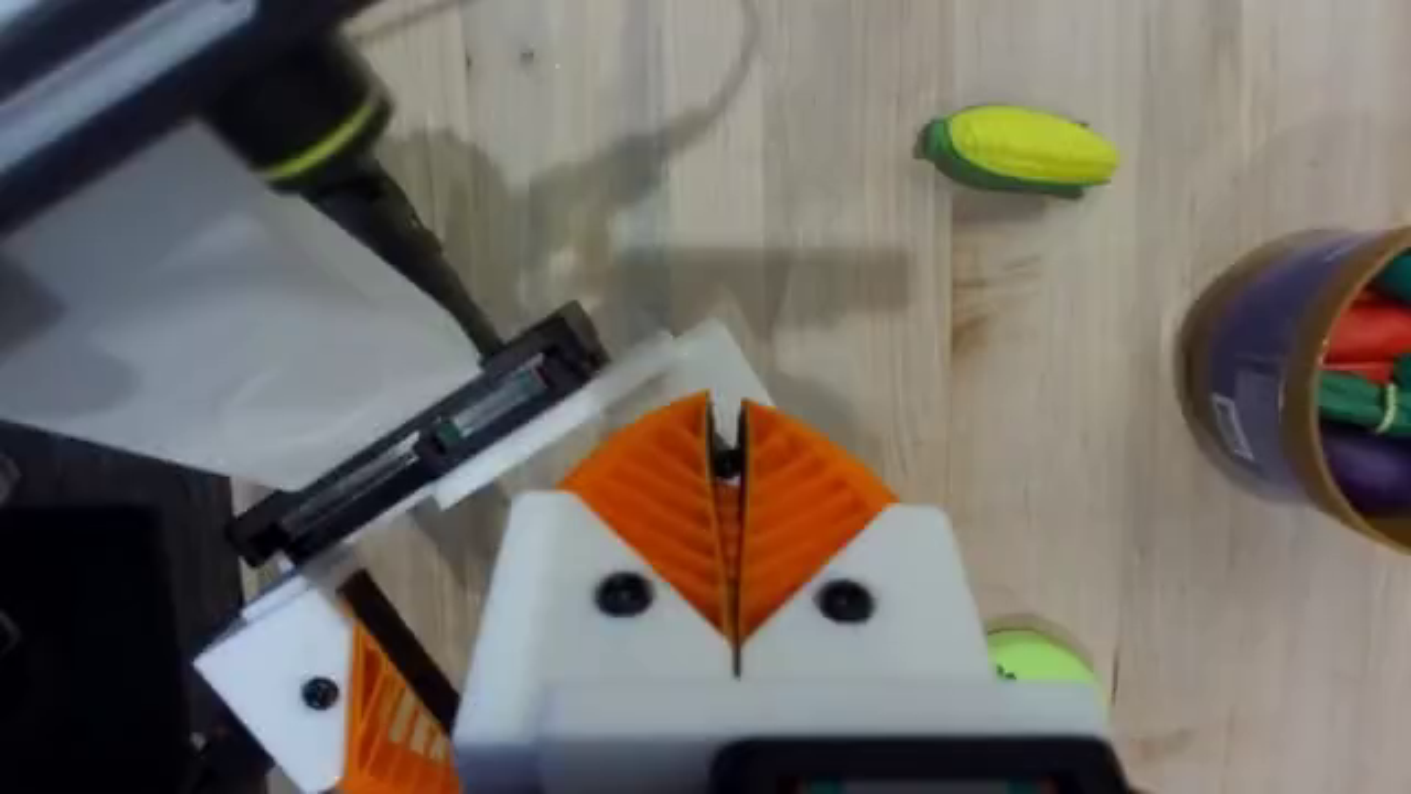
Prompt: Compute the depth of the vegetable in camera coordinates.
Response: 36.2 cm

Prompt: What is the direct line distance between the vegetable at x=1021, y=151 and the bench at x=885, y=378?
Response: 12.2 cm

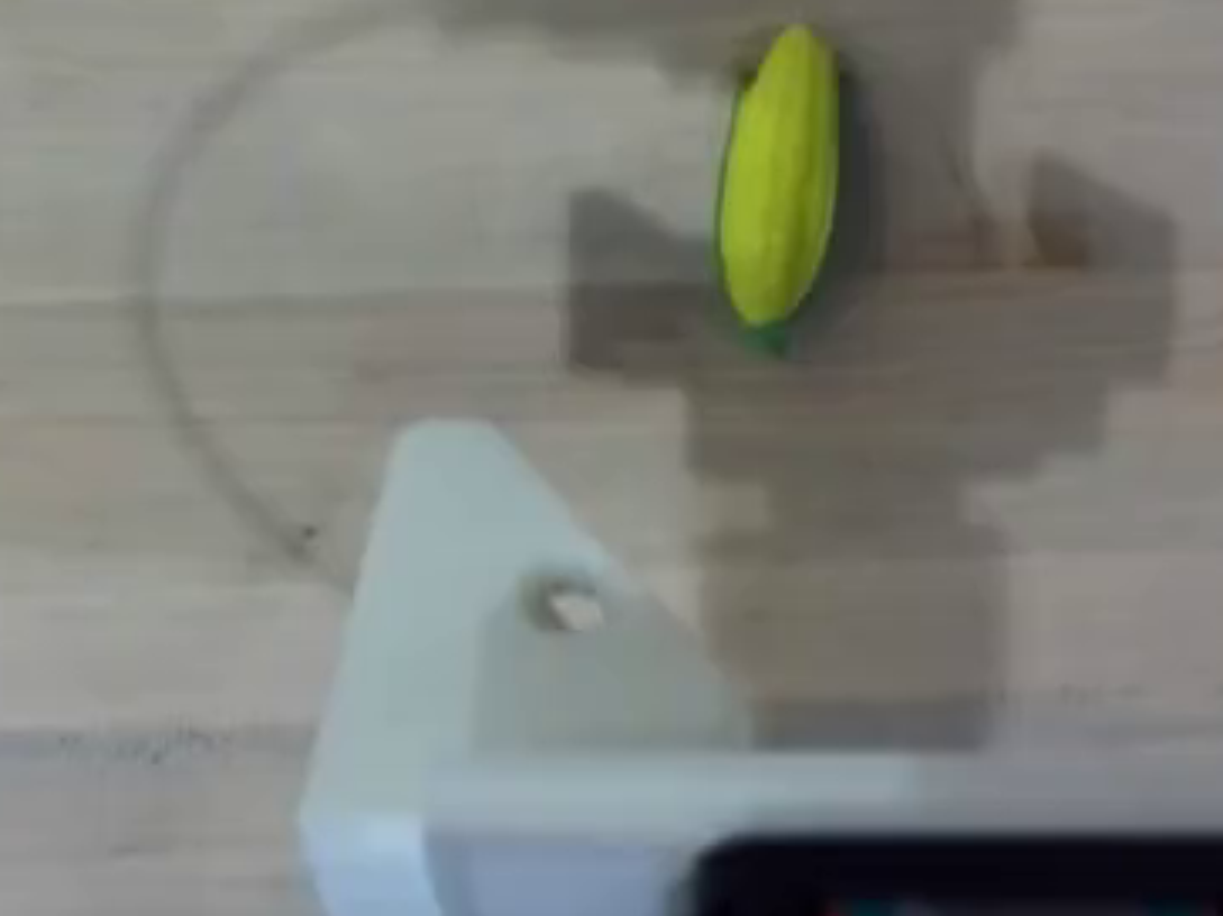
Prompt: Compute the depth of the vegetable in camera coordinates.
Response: 35.5 cm

